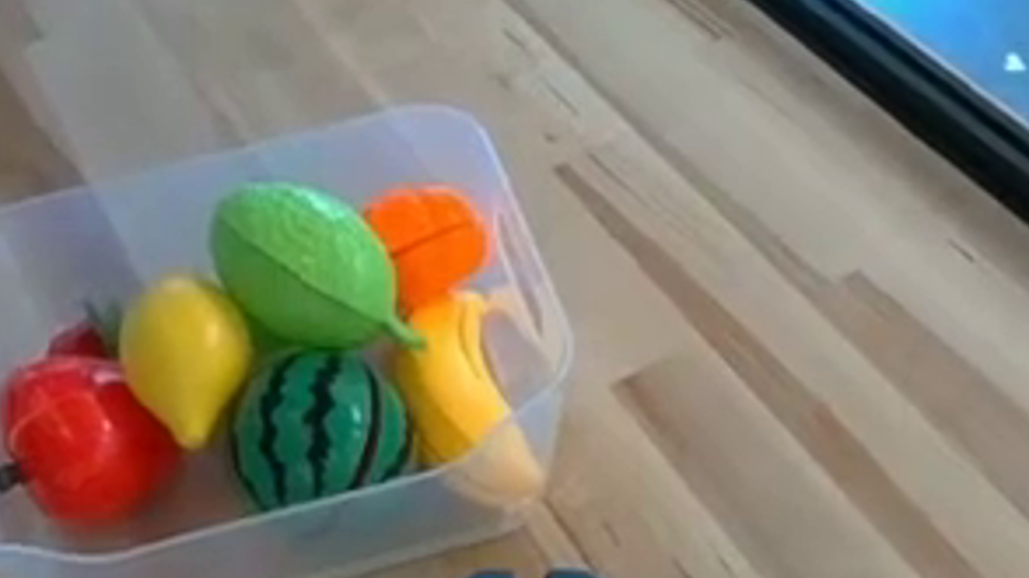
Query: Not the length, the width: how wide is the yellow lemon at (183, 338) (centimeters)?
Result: 4.6
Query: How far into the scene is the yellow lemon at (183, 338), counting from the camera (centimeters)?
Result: 37.4
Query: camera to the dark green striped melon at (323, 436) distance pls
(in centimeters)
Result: 36.5
